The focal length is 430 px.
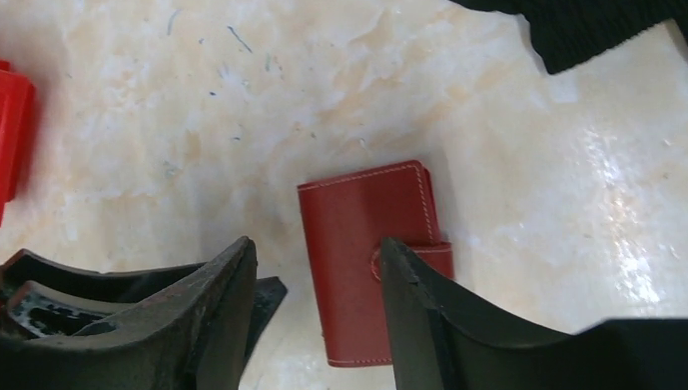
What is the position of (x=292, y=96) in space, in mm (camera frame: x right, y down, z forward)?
(-32, -60, 260)

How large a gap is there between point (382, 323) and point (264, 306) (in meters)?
0.064

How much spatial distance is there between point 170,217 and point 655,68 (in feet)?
0.961

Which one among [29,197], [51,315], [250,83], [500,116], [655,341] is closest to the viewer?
[655,341]

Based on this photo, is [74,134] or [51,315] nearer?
[51,315]

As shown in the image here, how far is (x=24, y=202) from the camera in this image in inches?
13.69

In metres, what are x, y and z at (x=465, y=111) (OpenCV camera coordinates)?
(0.064, -0.044, 0.229)

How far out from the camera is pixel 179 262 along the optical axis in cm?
29.9

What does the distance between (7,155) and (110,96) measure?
0.090 metres

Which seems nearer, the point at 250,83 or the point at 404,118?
the point at 404,118

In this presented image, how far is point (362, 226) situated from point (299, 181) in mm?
54

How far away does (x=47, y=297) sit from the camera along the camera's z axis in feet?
0.498

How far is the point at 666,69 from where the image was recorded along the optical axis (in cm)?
19.9

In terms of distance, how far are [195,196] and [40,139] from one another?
15.6 centimetres

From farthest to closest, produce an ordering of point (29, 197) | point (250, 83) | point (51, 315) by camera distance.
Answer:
point (29, 197) > point (250, 83) > point (51, 315)

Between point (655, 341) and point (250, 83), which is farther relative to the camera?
point (250, 83)

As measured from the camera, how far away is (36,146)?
33.7 cm

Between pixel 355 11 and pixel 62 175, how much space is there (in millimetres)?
260

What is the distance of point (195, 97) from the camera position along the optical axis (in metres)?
0.283

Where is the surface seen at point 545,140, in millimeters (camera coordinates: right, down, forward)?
(101, -27, 218)

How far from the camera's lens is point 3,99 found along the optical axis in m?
0.295

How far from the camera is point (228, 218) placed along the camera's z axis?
28.3 cm

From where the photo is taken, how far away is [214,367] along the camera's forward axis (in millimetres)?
91
